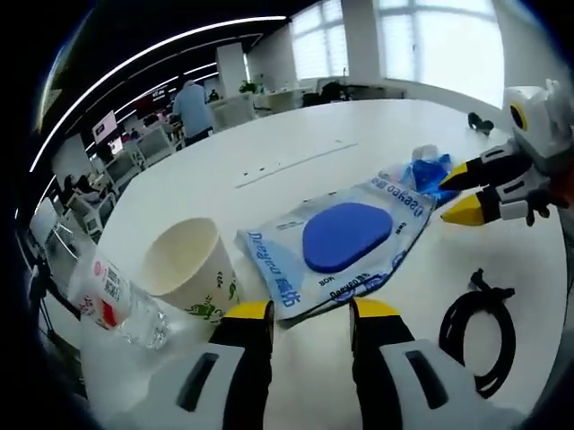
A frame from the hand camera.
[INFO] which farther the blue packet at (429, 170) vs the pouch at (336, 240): blue packet
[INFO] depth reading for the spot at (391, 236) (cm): 19.5
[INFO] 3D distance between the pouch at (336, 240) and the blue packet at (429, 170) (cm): 19.1
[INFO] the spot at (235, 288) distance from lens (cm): 14.1
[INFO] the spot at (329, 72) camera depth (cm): 268.3
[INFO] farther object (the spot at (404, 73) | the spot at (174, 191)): spot at (404, 73)
